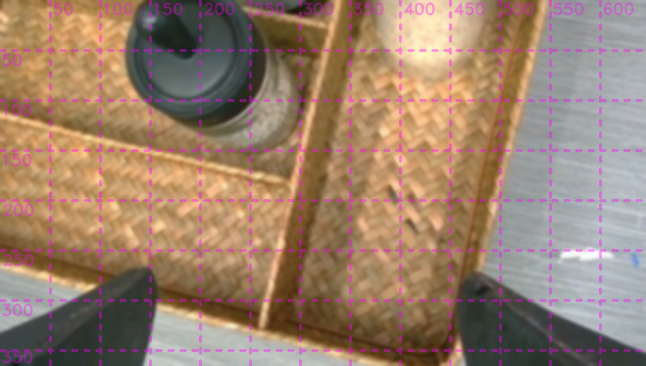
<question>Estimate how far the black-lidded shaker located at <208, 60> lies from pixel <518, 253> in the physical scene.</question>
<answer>Going straight from pixel <518, 253> to the black-lidded shaker located at <208, 60> covers 0.21 m.</answer>
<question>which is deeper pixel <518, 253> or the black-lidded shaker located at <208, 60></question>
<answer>As for pixel <518, 253> and the black-lidded shaker located at <208, 60>, the farther away is pixel <518, 253>.</answer>
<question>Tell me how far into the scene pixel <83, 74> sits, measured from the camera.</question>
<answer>The distance between the lens and pixel <83, 74> is 0.38 m.</answer>
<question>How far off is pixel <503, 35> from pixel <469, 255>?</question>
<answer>A string stretched from pixel <469, 255> to pixel <503, 35> would measure 0.13 m.</answer>
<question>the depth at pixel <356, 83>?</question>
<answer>Pixel <356, 83> sits 0.35 m from the camera.</answer>
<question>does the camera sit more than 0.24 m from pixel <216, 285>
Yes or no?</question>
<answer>yes</answer>
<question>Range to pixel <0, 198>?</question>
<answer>Relative to the camera, pixel <0, 198> sits at a depth of 0.38 m.</answer>
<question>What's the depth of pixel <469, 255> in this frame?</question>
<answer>In camera coordinates, pixel <469, 255> has a depth of 0.33 m.</answer>
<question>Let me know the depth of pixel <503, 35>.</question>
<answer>Seen from the camera, pixel <503, 35> lies at a depth of 0.34 m.</answer>
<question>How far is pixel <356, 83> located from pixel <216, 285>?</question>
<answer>The direct distance between pixel <356, 83> and pixel <216, 285> works out to 0.15 m.</answer>
